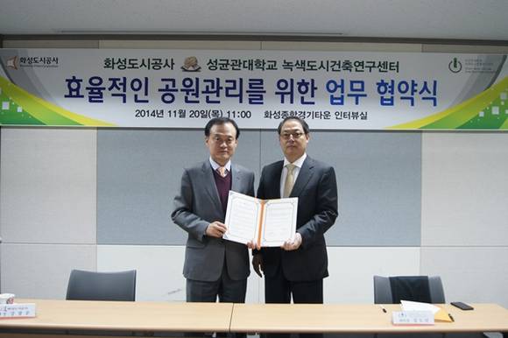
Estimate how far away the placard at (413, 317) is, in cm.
222.0
